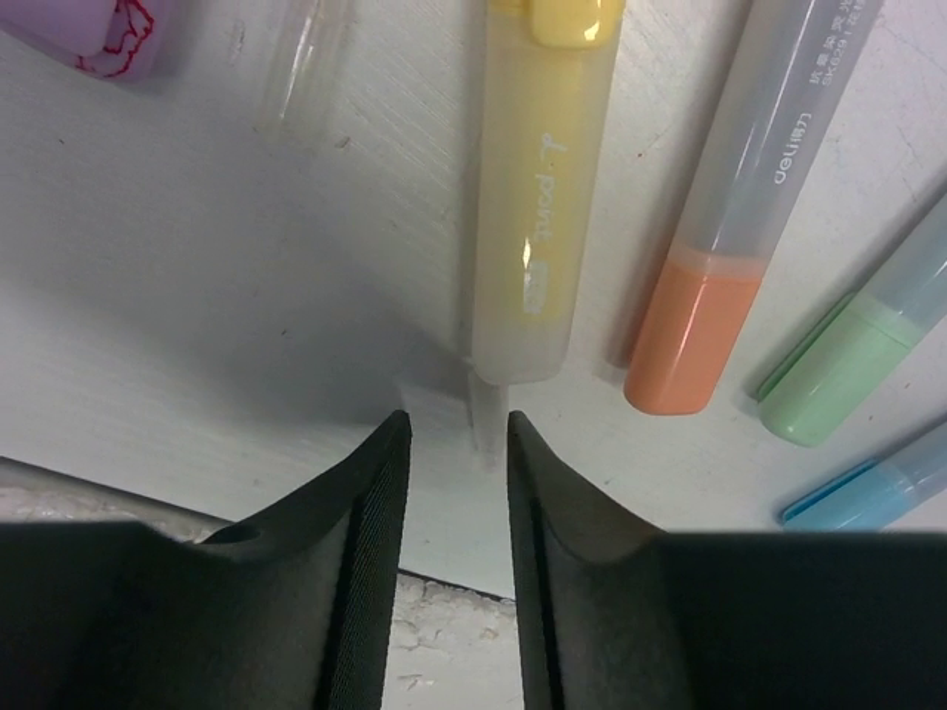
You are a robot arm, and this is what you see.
How far are you from the green marker? Measure from the fingertips.
a) 0.217 m b) 0.063 m c) 0.117 m
c
Which way is the pen at (801, 45) from the fingertips, left or right, and how far?
a) left: 0.067 m b) right: 0.067 m
b
What is the forward (approach-axis) distance from the jaw tips to the pen at (801, 45)?
a) 0.032 m b) 0.005 m c) 0.009 m d) 0.017 m
a
